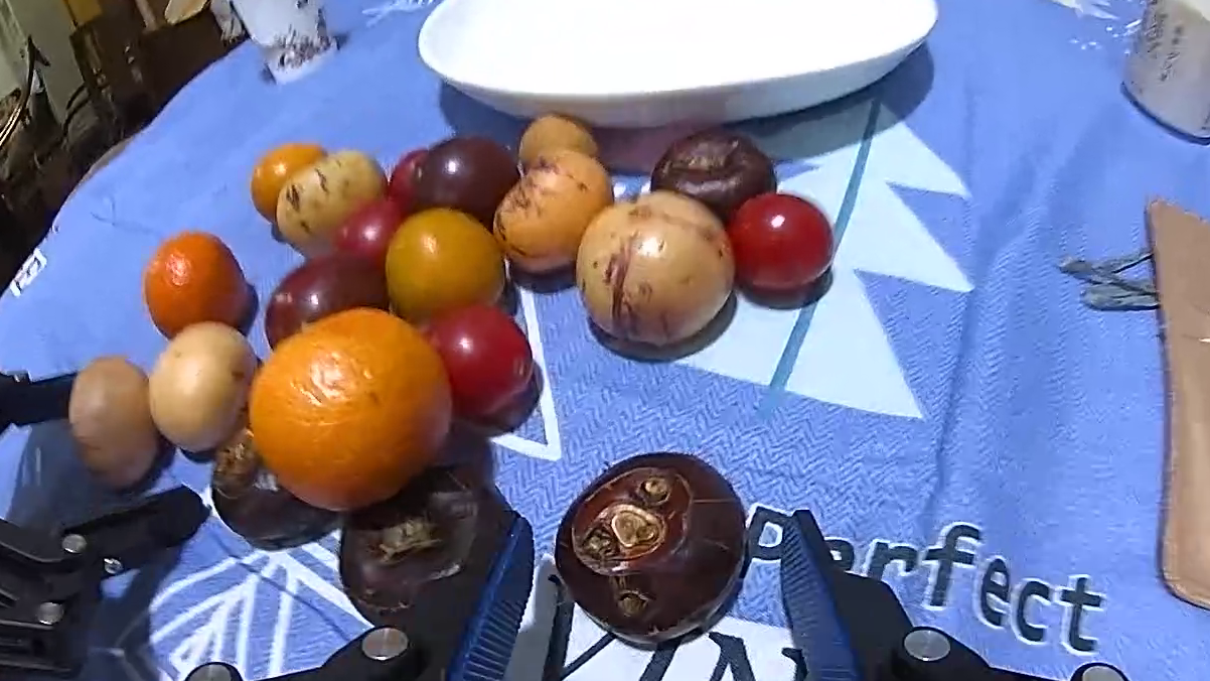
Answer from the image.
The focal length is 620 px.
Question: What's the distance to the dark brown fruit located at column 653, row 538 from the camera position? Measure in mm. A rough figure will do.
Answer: 119mm

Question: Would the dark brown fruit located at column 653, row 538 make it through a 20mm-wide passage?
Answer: no

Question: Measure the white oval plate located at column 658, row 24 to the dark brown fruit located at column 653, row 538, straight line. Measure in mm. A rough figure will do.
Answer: 283mm

